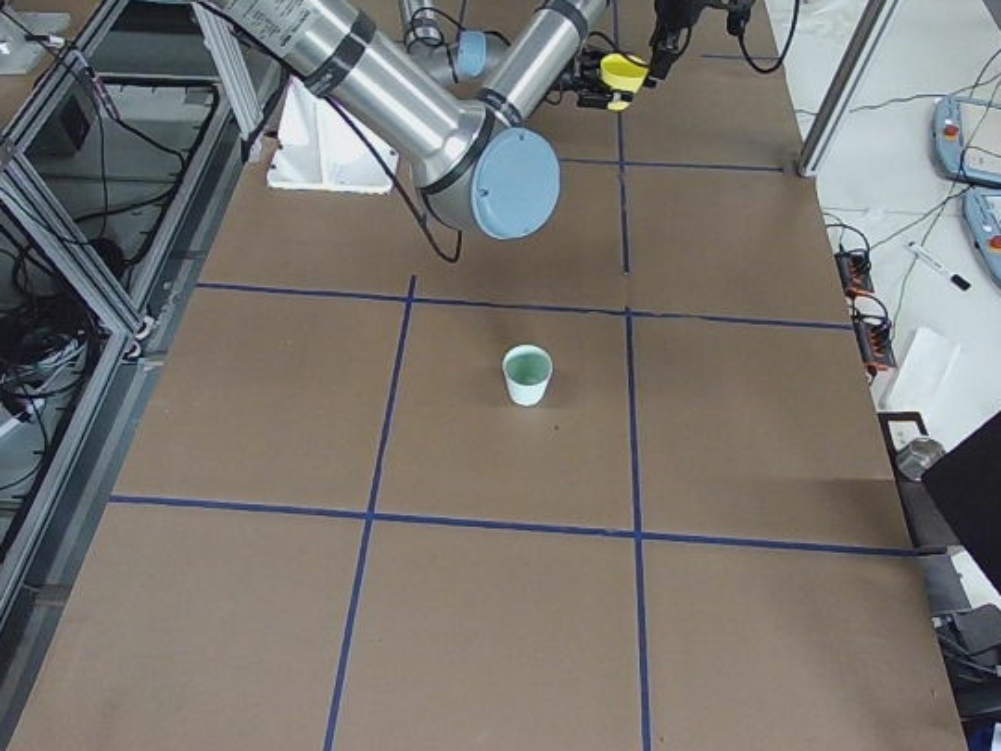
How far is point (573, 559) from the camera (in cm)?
98.5
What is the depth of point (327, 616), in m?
0.942
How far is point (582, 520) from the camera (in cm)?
101.6
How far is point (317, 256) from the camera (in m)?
1.310
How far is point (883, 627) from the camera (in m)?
0.933
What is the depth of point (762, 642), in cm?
92.4
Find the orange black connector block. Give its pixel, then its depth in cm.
(872, 321), 129.5 cm
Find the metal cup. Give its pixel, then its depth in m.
(918, 453), 1.096 m
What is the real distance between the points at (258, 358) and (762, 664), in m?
0.903
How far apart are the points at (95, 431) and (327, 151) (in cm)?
121.7
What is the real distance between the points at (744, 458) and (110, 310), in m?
1.827
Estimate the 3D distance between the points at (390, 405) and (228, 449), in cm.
26.0
